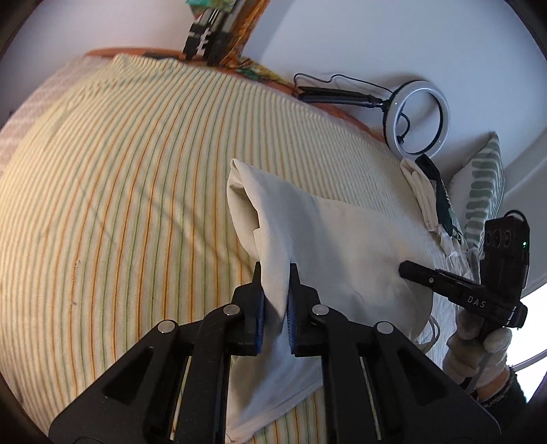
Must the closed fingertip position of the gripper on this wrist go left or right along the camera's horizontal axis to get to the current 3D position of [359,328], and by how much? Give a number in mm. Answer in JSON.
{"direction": "right", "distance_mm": 31}

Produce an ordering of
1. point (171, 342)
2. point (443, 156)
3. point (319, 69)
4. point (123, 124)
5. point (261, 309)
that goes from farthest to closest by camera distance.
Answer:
1. point (443, 156)
2. point (319, 69)
3. point (123, 124)
4. point (261, 309)
5. point (171, 342)

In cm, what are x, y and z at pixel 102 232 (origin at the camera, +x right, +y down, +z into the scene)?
(-12.1, 1.0, 11.2)

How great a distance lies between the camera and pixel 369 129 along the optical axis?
0.479 m

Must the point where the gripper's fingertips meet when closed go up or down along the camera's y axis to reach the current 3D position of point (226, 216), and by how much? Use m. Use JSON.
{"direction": "up", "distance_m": 0.036}

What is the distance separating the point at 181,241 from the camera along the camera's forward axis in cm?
13.8

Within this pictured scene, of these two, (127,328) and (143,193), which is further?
(143,193)

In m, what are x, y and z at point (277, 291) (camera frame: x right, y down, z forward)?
(0.001, 0.033, 0.090)

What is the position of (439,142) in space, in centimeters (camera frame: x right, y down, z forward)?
(49.7, -22.7, 46.1)

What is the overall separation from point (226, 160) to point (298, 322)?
16.6 cm

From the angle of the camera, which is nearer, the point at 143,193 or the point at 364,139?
the point at 143,193

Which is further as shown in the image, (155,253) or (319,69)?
(319,69)

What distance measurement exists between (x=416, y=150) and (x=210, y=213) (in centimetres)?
68.3

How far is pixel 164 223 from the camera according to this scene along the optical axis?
0.453 feet

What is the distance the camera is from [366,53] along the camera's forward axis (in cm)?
32.2

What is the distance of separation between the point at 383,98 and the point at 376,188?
0.290m

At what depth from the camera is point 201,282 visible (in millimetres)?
132

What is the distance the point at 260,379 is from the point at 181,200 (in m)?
0.136

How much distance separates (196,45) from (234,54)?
72mm

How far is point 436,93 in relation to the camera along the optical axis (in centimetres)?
35.8

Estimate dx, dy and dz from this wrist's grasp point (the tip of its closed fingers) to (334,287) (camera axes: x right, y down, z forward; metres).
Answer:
(0.047, 0.020, 0.025)

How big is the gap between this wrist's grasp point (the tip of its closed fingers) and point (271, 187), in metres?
0.054

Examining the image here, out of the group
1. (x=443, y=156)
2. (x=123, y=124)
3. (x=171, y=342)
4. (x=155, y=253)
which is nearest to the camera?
(x=171, y=342)

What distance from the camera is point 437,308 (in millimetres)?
253

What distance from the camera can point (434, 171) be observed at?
0.365 metres

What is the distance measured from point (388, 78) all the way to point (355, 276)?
1.590ft

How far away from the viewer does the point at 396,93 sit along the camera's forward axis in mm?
379
